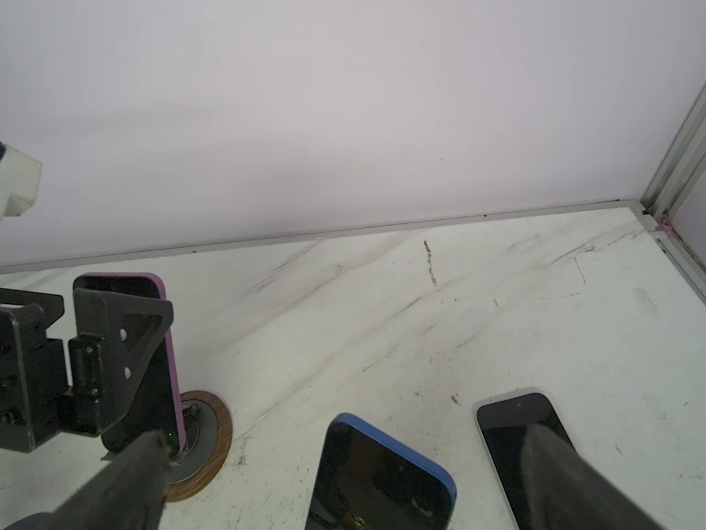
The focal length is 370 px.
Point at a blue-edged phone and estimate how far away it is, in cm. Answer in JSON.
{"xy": [384, 493], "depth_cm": 19.2}
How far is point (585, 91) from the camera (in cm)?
42.6
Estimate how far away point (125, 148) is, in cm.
46.3
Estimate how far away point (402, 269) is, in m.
0.478
